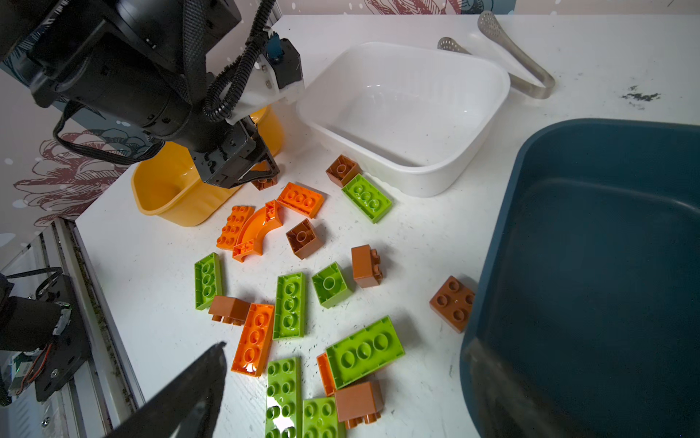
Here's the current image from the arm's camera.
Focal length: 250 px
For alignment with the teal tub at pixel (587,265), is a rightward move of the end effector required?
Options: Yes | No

Yes

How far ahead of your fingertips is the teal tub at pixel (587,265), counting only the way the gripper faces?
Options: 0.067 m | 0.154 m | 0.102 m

0.102 m

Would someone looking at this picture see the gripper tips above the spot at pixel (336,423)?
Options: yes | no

yes

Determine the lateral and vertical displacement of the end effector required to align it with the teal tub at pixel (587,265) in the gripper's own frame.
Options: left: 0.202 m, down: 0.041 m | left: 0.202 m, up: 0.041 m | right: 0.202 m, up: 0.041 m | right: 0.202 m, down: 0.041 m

right: 0.202 m, down: 0.041 m

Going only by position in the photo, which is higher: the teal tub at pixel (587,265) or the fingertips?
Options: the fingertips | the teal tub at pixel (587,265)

the teal tub at pixel (587,265)

